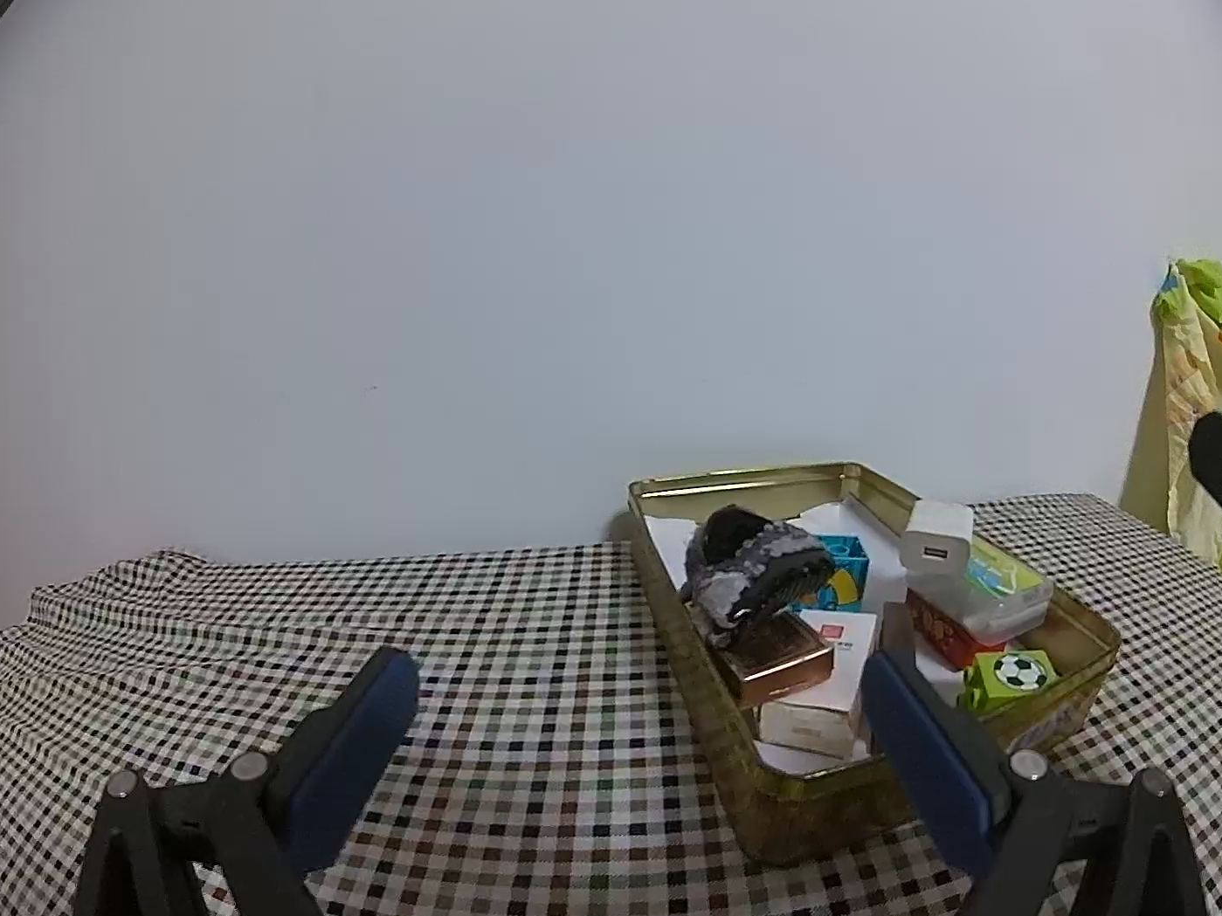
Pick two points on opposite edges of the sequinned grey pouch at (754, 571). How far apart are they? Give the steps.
Actual size ~ 5.1 cm
Opposite edges: (719, 509), (778, 612)
Apparent size = sqrt((778 - 719)**2 + (612 - 509)**2) = 119 px
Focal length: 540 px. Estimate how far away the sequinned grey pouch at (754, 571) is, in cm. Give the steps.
Distance from the camera = focal length * actual size / apparent size = 540 * 5.1 / 119 = 23.1 cm
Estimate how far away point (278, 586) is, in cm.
36.2
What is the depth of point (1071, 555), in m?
0.356
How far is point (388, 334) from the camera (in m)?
0.373
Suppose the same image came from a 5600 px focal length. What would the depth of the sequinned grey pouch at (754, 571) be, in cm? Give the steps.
Distance from the camera = focal length * actual size / apparent size = 5600 * 5.1 / 119 = 240.0 cm
